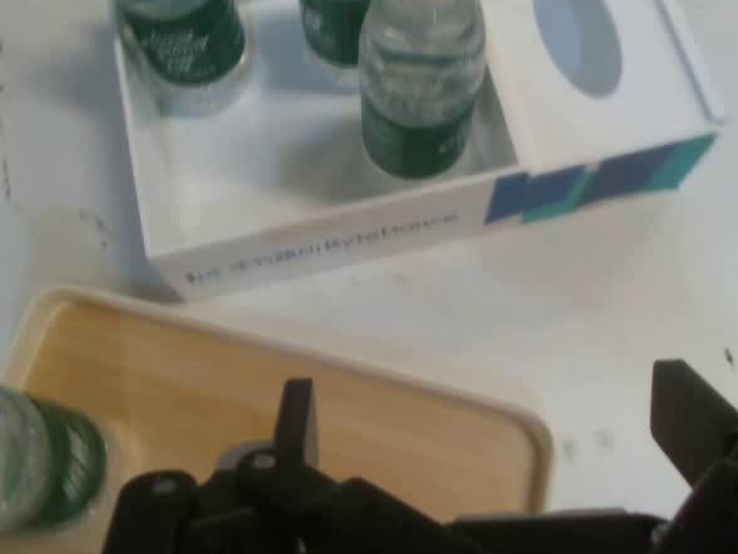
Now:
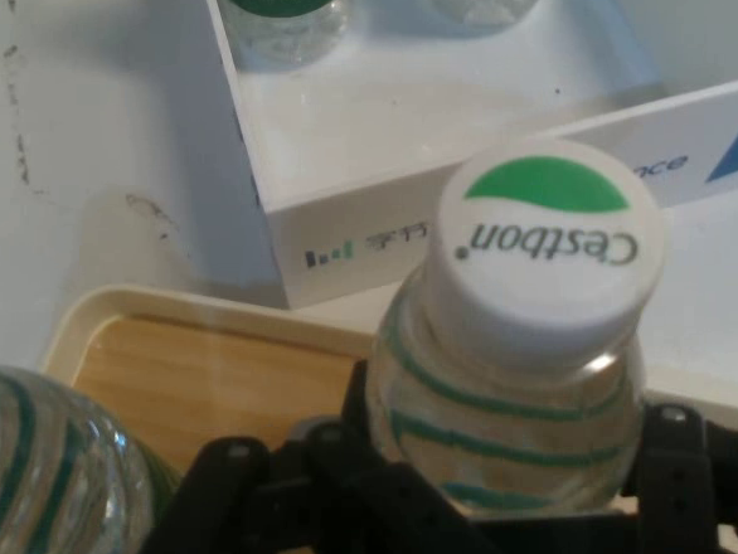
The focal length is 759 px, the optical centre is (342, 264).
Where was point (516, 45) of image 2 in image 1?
hidden
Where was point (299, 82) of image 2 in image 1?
[209, 126]
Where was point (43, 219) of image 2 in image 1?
[19, 227]
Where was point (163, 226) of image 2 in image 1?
[104, 236]
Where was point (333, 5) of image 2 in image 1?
[229, 76]
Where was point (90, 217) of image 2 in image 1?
[52, 227]
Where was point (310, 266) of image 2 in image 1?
[191, 280]
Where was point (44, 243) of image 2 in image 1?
[20, 246]
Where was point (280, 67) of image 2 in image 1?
[196, 113]
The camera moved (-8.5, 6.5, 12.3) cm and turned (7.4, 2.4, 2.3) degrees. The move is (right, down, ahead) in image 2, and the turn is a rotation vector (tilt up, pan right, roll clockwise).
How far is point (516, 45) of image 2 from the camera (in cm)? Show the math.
In image 1: hidden, so can't triangulate
Estimated depth ≈ 36.4 cm
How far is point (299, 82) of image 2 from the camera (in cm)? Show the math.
In image 1: (209, 126)
Lens distortion: small
With the camera's turn undone = (209, 126) rotated by (-7.4, -2.4, -2.3) degrees = (175, 231)
Parallax in y = 231 − 82 = 149 px
Pixels from centre = 231 − 264 = -33 px
Depth = (focal length × move down − pixels from centre × move ahead) / parallax = (759 × 6.5 − (-33) × 12.3) / 149 = (4933.5 − (-405.9)) / 149 = 5339.4 / 149 = 35.8 cm
